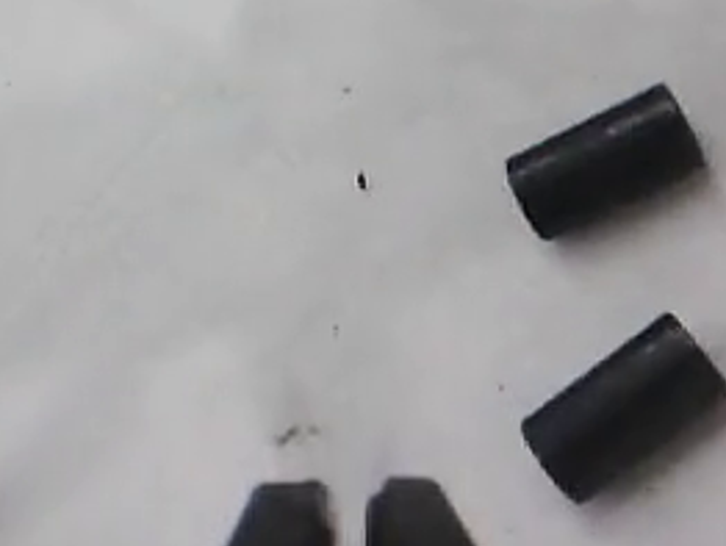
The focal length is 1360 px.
Query: depth of the spot at pixel (34, 281)
Answer in inches.
Result: 12.4 in, roughly.
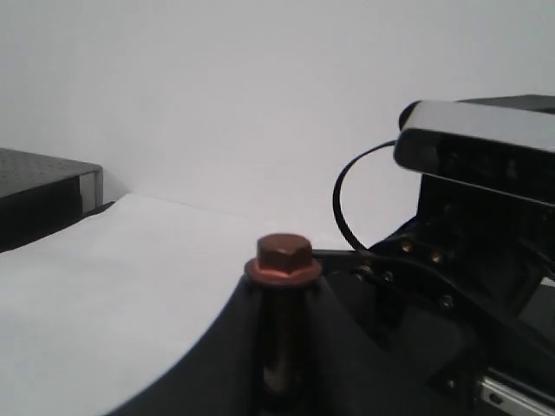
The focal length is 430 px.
Query: depth of the spot at pixel (100, 178)
Answer in inches.
Result: 31.2 in, roughly.
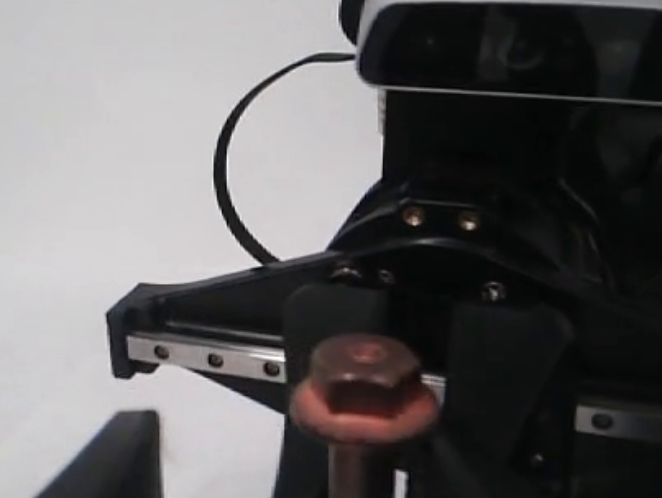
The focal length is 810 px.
Query: depth of the spot at pixel (109, 74)
Answer in inches.
Result: 28.5 in, roughly.
